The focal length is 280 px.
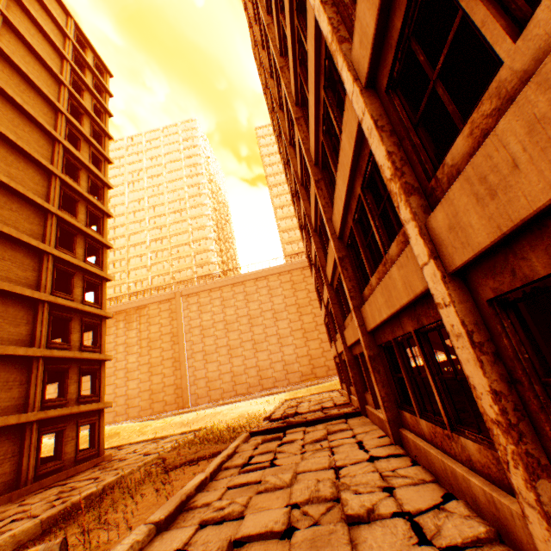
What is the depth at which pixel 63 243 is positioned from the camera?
20875mm

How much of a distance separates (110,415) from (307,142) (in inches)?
1937

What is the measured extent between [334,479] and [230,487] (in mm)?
2483

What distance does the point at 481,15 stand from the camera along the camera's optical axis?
204 cm

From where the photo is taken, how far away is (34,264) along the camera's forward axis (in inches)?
627

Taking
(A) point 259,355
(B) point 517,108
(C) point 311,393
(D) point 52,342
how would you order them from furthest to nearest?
(A) point 259,355 → (C) point 311,393 → (D) point 52,342 → (B) point 517,108

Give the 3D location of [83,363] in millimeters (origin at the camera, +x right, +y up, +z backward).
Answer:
(-12320, -5676, -17719)

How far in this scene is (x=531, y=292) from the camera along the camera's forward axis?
7.36 ft

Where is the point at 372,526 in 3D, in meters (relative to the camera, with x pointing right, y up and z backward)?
(1.31, -3.39, -3.73)

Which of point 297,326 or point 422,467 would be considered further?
point 297,326

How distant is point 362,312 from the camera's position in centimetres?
766

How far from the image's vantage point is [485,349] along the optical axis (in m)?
2.77

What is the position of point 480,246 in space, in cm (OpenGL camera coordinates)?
(181, 25, -243)

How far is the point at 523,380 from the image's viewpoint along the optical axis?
2484mm

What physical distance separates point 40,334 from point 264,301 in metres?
31.8

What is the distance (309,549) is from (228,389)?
40.8 m

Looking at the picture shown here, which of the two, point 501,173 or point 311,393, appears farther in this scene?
point 311,393

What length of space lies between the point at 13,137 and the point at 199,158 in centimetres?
5704

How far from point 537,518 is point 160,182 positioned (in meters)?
76.2

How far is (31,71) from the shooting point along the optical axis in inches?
752

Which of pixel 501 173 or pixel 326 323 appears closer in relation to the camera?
pixel 501 173

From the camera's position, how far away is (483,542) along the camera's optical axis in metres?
3.03

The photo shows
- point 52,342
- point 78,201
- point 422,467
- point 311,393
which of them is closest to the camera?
point 422,467
